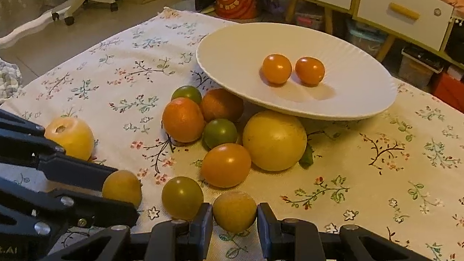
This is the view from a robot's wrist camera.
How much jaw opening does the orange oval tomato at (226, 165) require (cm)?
3.3

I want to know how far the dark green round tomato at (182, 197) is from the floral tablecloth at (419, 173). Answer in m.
0.207

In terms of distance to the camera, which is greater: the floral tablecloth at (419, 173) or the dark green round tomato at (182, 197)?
floral tablecloth

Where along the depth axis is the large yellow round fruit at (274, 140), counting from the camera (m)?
0.197

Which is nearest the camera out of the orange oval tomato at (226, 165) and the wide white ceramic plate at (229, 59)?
orange oval tomato

